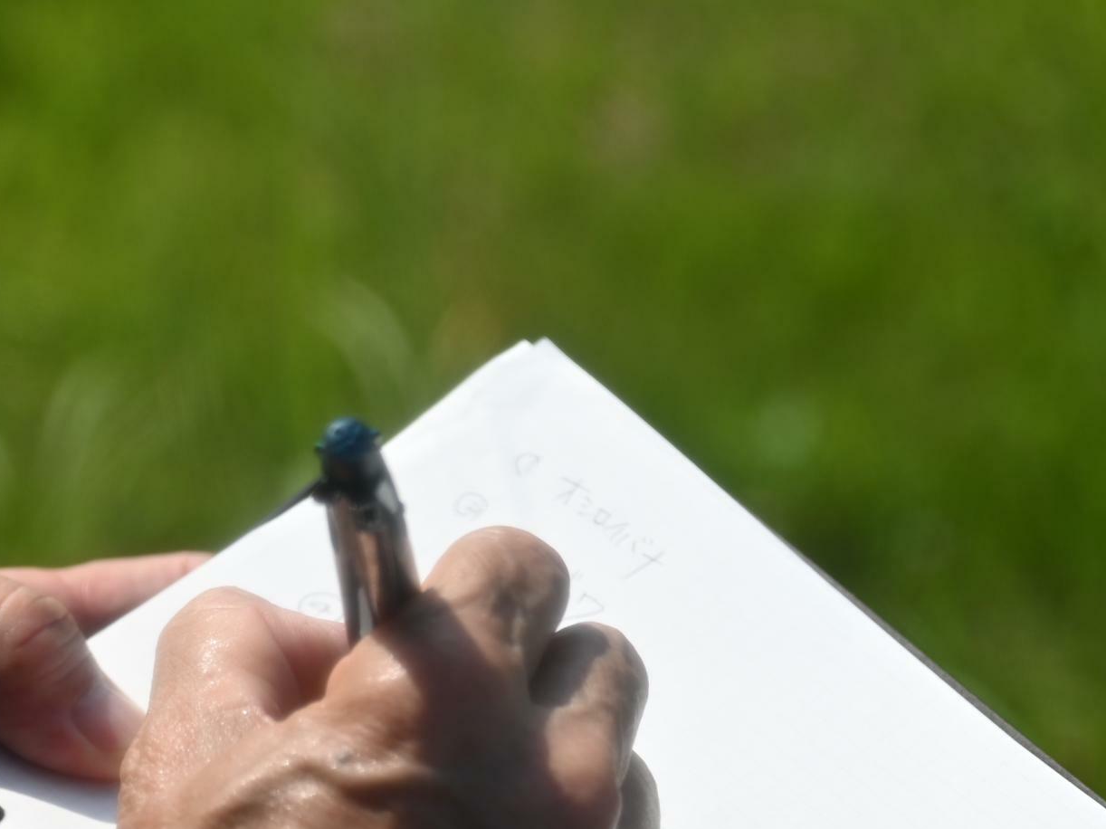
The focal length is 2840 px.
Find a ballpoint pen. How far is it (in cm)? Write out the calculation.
Position in the image: (363, 526)
Edge pixels: (345, 419), (379, 620)
Size in pixels = sqrt((379 - 345)^2 + (620 - 419)^2) = 204 px
Real size ≈ 3.1 cm
Distance = focal length * real size / size in pixels = 2840 * 3.1 / 204 = 43.2 cm
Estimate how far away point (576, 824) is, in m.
0.43
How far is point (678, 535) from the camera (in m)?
0.54
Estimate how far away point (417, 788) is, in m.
0.43
